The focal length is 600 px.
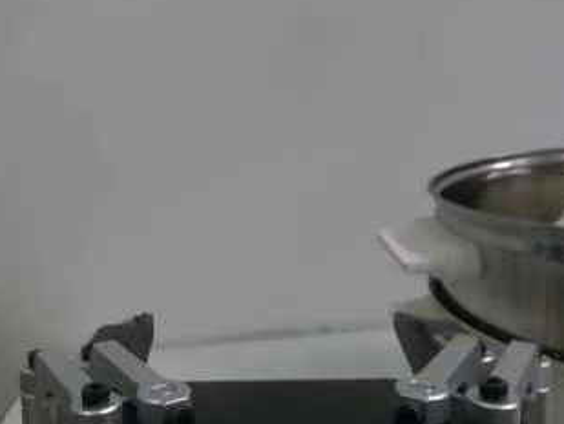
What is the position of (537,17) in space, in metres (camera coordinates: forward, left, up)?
(0.665, -0.280, 0.214)

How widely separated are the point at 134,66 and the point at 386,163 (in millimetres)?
307

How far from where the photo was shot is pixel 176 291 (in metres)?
0.721

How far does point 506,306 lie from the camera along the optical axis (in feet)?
1.137

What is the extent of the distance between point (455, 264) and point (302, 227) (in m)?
0.357

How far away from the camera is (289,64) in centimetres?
66.7

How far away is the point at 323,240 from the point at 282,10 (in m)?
0.266

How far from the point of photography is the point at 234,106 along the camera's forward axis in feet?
2.217

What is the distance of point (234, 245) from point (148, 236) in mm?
102

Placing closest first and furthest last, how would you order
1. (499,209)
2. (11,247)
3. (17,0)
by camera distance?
(499,209), (17,0), (11,247)

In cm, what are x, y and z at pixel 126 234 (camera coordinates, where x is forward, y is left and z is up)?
(70.4, 18.5, -2.6)

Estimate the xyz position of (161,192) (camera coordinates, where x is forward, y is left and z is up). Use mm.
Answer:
(695, 142, 23)

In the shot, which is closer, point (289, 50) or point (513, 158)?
point (513, 158)

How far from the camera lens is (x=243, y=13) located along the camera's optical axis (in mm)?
653

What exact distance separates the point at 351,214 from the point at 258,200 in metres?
0.110

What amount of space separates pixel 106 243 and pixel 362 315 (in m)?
0.318

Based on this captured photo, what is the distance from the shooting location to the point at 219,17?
0.653 meters

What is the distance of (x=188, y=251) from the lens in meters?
0.711

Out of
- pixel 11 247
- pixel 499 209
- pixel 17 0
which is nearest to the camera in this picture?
pixel 499 209

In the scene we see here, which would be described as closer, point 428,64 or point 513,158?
point 513,158

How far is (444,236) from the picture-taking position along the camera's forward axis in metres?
0.381

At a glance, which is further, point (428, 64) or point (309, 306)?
point (309, 306)

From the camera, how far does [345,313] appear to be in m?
0.735
